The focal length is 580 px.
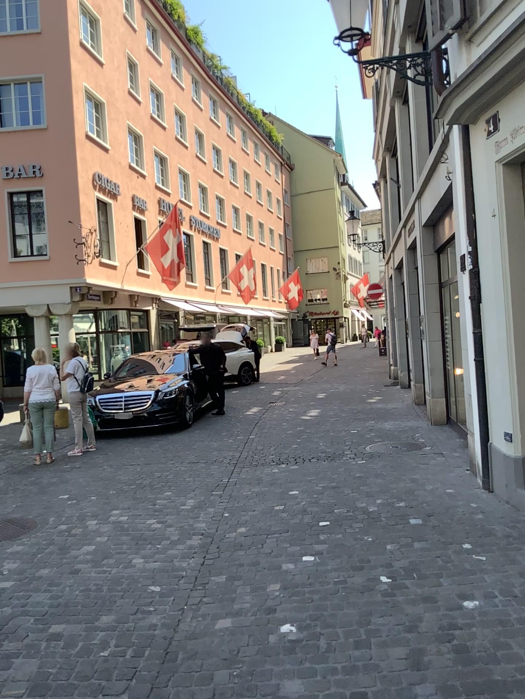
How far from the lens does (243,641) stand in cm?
298

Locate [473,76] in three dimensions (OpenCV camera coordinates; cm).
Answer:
(160, -207, 445)

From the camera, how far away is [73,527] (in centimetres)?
494

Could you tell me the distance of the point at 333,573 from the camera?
368cm

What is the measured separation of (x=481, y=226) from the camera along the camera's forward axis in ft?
16.0

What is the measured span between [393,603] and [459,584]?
0.44m

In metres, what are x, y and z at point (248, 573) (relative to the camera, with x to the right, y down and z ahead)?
(-0.10, 1.48, 3.80)

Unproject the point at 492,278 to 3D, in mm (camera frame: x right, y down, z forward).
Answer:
(1837, -555, 4676)

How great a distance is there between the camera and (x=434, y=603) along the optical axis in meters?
3.17

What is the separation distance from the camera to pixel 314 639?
2941mm

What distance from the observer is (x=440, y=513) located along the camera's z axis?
4633mm

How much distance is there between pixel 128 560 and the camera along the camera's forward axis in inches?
165

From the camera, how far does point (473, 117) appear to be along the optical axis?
4.84m

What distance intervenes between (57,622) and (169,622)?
651 millimetres
